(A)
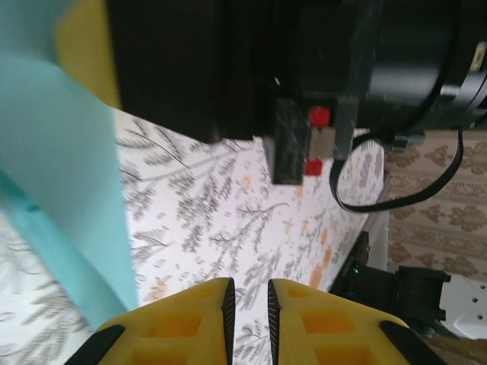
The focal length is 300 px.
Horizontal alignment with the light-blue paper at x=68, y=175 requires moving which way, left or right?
left

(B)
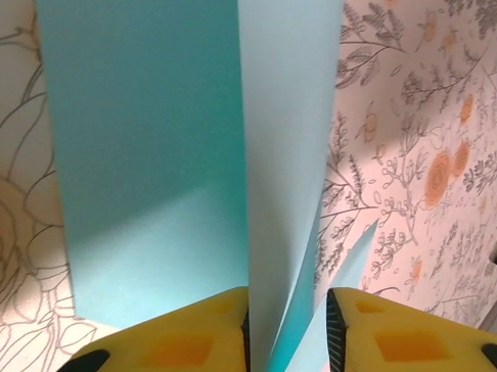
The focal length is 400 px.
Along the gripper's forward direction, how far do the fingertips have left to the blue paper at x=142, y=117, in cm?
2.3 cm

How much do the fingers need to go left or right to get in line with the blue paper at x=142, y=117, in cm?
left by 3.8 cm

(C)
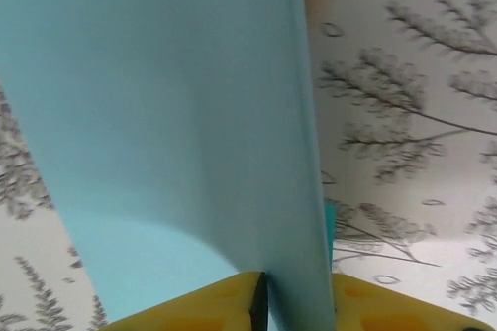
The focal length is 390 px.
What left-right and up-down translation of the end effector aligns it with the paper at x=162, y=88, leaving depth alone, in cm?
left by 3.3 cm and up by 4.2 cm

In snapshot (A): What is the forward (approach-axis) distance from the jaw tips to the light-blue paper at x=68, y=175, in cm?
4.1 cm

